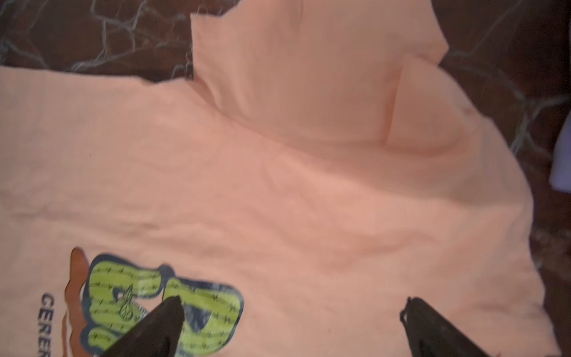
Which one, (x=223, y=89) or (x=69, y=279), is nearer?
(x=223, y=89)

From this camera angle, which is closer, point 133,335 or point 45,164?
point 133,335

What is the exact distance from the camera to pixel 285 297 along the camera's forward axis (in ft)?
0.63

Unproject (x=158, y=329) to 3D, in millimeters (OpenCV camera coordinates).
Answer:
(-43, 48, 79)

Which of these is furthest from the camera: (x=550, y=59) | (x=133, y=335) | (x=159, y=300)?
(x=159, y=300)

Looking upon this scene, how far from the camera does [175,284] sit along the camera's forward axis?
20.8 cm

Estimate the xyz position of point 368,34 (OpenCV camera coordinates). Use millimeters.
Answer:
(66, -106, 177)

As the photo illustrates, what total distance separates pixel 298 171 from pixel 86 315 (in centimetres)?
24.3

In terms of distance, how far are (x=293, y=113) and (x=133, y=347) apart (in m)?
0.16

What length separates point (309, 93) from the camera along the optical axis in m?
0.18

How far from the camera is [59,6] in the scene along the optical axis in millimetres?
222

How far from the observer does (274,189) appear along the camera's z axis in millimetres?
191

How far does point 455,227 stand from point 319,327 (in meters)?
0.13

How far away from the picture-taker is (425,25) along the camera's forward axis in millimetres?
170

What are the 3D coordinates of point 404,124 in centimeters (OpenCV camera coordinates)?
(9.3, -3.9, 17.4)

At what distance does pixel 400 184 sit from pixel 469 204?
0.165 ft

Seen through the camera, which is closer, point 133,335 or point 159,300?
point 133,335

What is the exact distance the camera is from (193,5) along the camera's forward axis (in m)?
0.20

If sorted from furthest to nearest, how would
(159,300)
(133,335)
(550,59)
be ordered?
(159,300)
(550,59)
(133,335)

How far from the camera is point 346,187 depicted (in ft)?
0.60

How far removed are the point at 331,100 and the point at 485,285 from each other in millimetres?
177

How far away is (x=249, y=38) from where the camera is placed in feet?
0.63

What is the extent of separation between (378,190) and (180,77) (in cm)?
19.3
